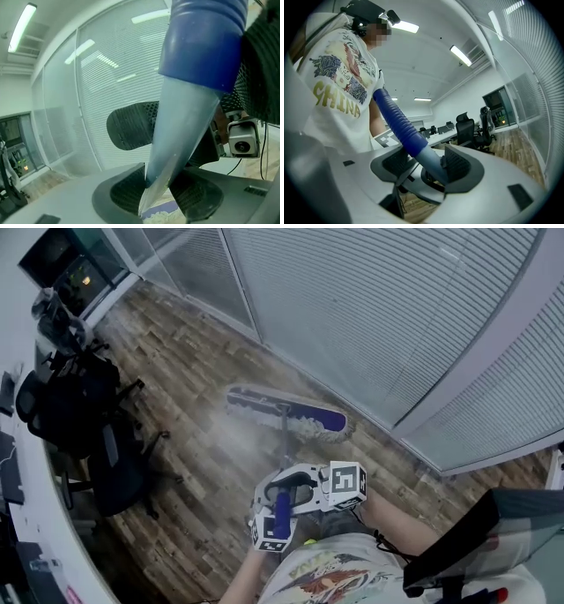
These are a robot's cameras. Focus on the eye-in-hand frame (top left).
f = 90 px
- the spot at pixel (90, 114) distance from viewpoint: 95.7 centimeters
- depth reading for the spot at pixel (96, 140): 97.5 centimeters
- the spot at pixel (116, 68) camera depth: 80.3 centimeters
